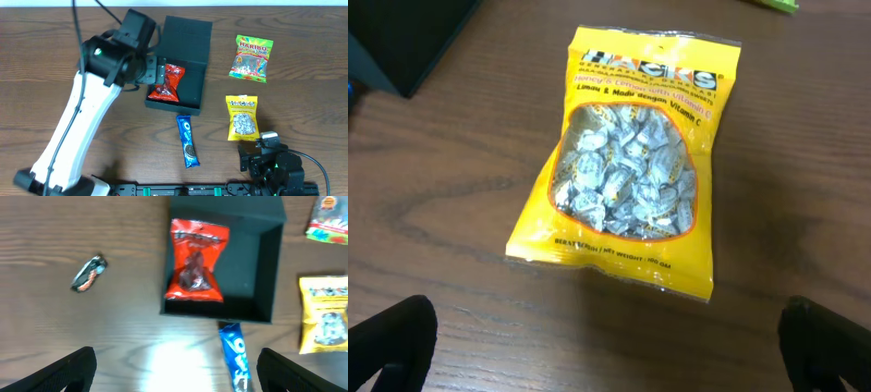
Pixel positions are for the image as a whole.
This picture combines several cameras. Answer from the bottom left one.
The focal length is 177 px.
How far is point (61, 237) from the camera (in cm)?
35.4
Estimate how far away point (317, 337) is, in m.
0.374
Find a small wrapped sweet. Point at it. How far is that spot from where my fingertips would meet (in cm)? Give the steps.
Where the fingertips would meet: at (173, 356), depth ~ 9.5 cm
Small wrapped sweet: at (89, 273), depth ~ 33.9 cm
Forward = object depth - fingertip depth = 33.9 - 9.5 = 24.4 cm
Right of the fingertips ~ -16.5 cm
Down from the fingertips ~ -7.3 cm
Straight-line distance = sqrt(forward**2 + right**2 + down**2) = sqrt(24.4**2 + (-16.5)**2 + (-7.3)**2) = 30.3 cm
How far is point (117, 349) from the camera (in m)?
0.375
